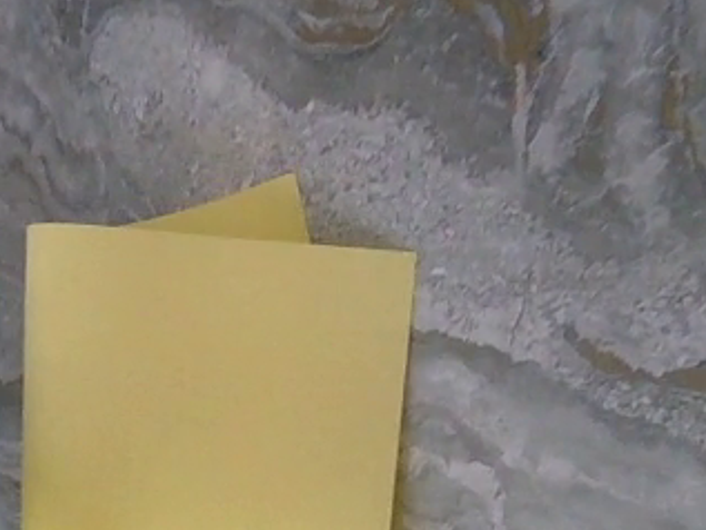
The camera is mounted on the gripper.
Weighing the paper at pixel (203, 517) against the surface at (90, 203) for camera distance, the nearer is the paper at pixel (203, 517).
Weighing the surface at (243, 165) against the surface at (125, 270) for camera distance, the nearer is the surface at (125, 270).
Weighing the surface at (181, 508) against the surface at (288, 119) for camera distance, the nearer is the surface at (181, 508).
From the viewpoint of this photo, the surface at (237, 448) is 0.21 metres away.
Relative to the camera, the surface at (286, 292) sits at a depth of 0.21 metres.
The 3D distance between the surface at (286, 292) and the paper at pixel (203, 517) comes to 0.06 metres.
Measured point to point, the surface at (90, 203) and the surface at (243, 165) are 0.08 metres apart.
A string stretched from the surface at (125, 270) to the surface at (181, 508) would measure 0.06 metres.
